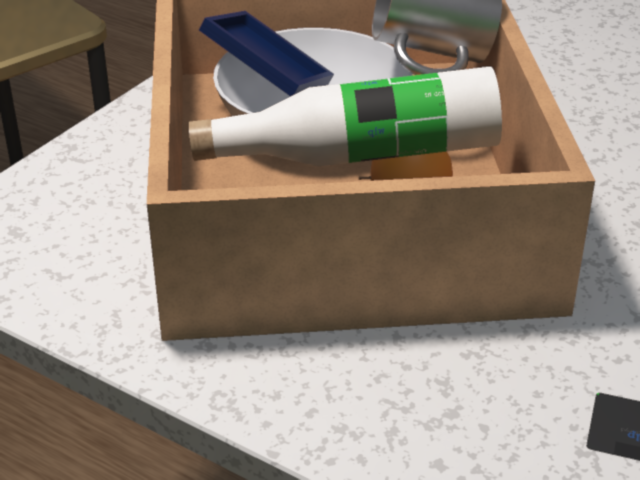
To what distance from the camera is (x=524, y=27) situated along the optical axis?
122.5 centimetres

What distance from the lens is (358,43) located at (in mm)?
1085

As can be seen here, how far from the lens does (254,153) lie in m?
0.875

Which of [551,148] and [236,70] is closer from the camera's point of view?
[551,148]

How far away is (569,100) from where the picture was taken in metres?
1.103

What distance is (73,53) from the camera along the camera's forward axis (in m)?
1.769

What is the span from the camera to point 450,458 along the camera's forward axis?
0.740 metres

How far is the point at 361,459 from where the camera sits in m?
0.740

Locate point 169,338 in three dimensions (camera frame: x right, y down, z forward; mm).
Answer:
(-108, 70, 829)

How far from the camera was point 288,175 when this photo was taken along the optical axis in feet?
3.264

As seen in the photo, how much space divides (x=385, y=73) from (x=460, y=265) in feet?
1.013

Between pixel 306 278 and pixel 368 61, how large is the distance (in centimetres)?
34.0

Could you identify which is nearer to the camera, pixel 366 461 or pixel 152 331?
pixel 366 461

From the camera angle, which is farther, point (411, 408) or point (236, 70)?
point (236, 70)

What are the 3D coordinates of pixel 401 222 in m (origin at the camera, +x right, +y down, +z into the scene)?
(0.055, -0.012, 0.786)

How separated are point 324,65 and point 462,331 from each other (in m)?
0.361

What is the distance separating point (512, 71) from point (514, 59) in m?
0.012
